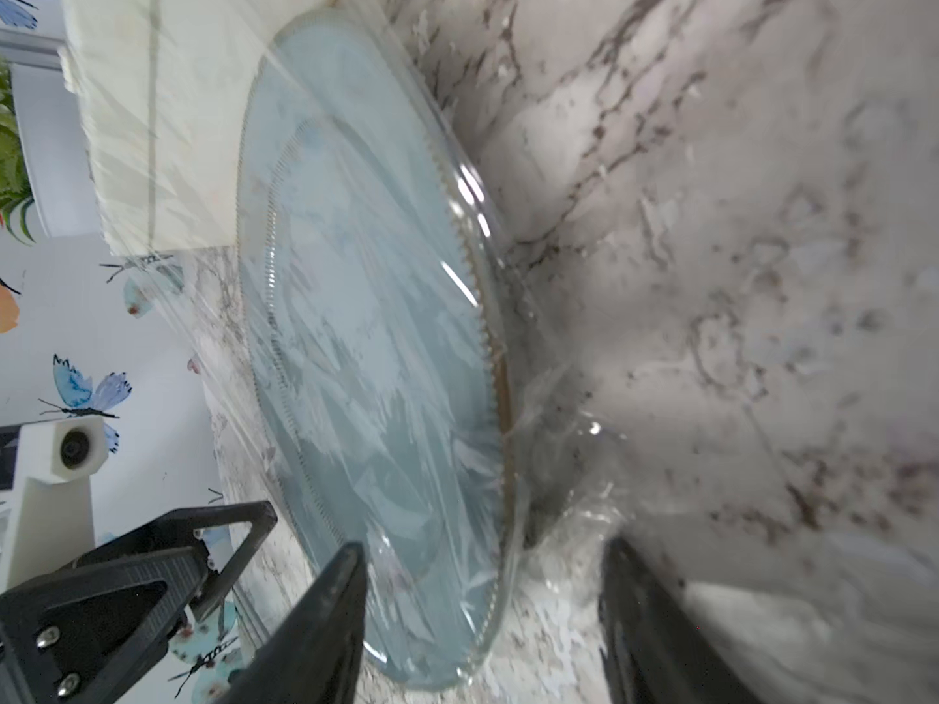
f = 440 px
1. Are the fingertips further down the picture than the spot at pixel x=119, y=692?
No.
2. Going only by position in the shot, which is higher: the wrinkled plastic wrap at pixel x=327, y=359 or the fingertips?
The wrinkled plastic wrap at pixel x=327, y=359 is higher in the shot.
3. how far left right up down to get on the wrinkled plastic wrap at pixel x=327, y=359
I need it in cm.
Shift 5.6 cm left and 0.0 cm up.
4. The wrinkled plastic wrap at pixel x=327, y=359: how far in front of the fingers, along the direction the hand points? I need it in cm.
8.1 cm more.
